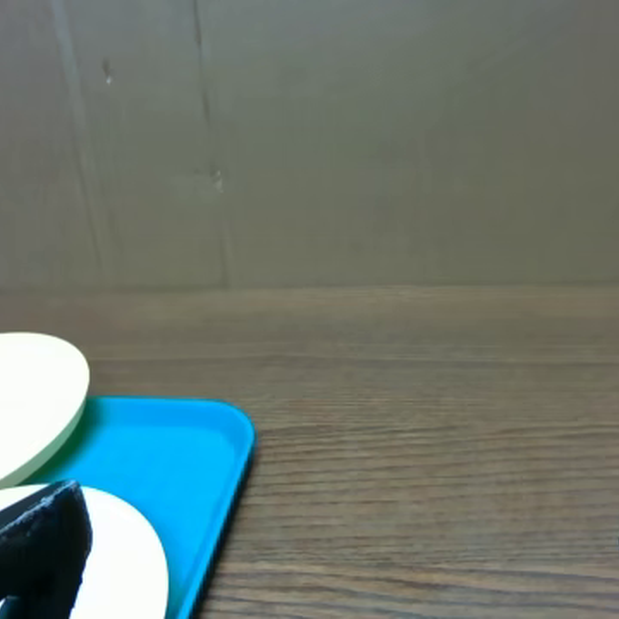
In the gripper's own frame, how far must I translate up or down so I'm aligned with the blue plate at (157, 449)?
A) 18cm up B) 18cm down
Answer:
B) 18cm down
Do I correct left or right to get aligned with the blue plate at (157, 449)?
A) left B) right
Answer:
A) left
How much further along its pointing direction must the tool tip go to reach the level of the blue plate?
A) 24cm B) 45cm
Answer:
A) 24cm
